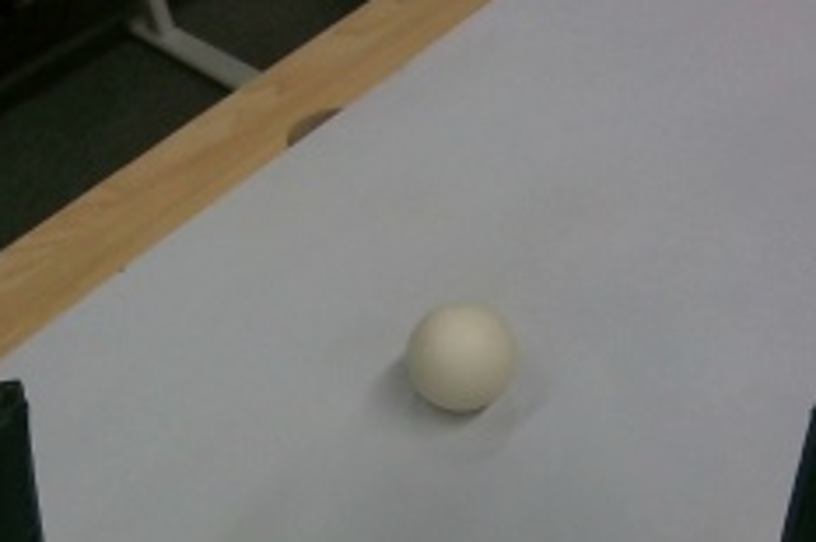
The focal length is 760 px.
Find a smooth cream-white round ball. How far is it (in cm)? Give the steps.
Pixel: (460, 347)
Edges: (408, 358), (516, 358)
Apparent size = 516 - 408 = 108 px
Physical size ~ 3.9 cm
Depth = focal length * physical size / apparent size = 760 * 3.9 / 108 = 27.4 cm
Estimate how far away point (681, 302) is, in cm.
30.6
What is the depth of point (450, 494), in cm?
27.1
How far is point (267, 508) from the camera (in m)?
0.279
